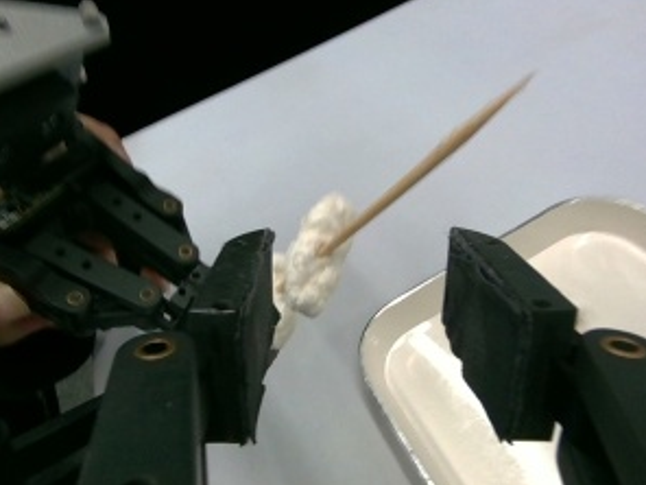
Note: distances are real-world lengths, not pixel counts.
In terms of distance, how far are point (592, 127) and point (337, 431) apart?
0.234 metres

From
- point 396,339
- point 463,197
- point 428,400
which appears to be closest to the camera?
point 428,400

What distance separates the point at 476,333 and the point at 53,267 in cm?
13.6

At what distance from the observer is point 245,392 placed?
0.245 ft

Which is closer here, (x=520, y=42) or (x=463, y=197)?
(x=463, y=197)

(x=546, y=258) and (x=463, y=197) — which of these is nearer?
(x=546, y=258)

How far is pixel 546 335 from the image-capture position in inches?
2.78

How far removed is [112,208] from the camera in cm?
17.1

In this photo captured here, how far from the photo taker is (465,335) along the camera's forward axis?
0.092 m

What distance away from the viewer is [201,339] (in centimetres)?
7.2

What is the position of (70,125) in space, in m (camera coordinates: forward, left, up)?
(0.159, 0.085, 0.040)

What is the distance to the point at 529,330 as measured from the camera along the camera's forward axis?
0.232ft

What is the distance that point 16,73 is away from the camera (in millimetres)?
128

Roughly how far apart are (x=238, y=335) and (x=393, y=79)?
36.3 cm

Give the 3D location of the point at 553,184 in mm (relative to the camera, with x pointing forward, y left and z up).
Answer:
(267, -130, 33)

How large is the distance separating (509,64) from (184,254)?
30.3 centimetres

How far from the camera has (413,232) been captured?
273mm
